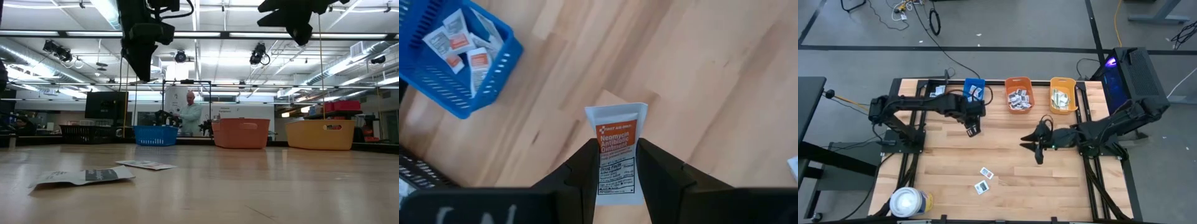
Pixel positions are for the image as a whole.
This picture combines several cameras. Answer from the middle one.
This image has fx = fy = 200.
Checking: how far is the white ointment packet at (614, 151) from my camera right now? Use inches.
4.2 in

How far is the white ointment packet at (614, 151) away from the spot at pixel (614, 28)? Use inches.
7.5 in

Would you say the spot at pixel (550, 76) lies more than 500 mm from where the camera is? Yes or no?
No

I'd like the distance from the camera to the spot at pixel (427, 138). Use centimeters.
29.0 cm

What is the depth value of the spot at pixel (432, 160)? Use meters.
0.291 m

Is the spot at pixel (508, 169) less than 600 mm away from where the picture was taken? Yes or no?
Yes

